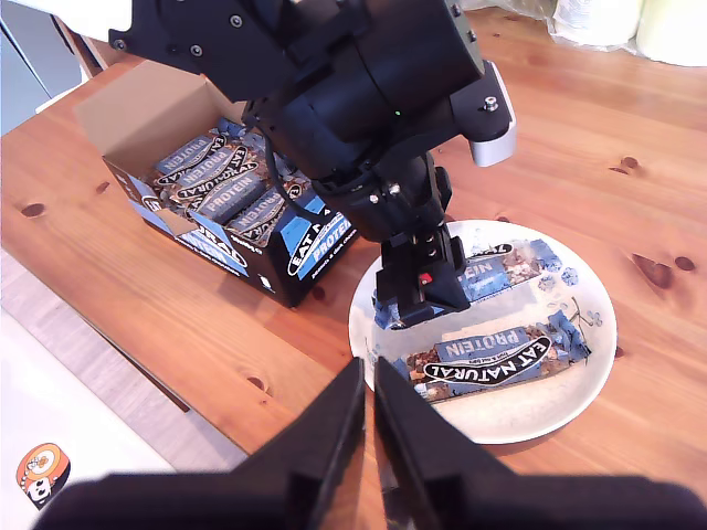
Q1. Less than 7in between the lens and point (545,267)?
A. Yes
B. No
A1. B

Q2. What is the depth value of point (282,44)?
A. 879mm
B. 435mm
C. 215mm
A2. C

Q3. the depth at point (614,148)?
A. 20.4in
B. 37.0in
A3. A

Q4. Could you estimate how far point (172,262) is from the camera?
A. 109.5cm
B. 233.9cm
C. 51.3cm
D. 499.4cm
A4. C

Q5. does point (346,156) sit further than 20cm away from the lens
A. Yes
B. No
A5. A

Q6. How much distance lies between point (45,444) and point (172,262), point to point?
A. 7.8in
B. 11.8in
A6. A

